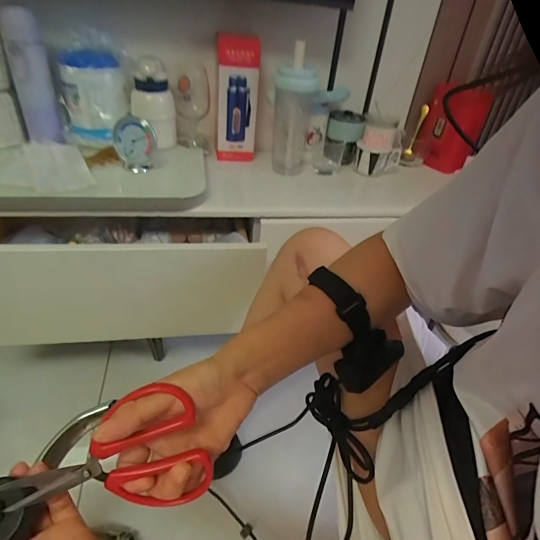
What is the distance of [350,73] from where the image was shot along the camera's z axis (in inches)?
35.98

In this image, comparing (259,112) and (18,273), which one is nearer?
(18,273)

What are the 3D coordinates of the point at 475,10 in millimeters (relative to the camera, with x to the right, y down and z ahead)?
(482, -609, 891)

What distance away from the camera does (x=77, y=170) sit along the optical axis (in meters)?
0.651

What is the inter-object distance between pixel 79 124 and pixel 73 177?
0.597 ft

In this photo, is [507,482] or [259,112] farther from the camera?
[259,112]

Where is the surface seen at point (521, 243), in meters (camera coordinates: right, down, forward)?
(0.158, -0.016, 0.238)

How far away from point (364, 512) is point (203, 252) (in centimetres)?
42.1

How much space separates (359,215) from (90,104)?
566 mm

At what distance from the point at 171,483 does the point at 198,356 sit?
638mm

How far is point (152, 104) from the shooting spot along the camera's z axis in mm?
766

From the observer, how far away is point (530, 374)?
0.221 meters

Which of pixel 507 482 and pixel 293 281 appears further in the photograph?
pixel 293 281

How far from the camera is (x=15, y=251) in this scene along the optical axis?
56.4cm

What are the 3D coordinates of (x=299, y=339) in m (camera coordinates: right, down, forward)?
(0.026, 0.061, 0.331)

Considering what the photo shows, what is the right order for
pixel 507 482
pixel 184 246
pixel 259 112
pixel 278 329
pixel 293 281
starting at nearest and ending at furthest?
pixel 507 482 < pixel 278 329 < pixel 293 281 < pixel 184 246 < pixel 259 112

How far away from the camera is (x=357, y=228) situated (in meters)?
0.756

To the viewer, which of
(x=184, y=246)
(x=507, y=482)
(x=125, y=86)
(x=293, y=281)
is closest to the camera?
(x=507, y=482)

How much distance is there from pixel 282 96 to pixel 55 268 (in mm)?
530

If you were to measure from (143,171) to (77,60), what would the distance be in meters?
0.207

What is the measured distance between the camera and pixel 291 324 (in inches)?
13.06

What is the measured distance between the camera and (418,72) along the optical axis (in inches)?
37.20

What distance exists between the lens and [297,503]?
0.680 metres
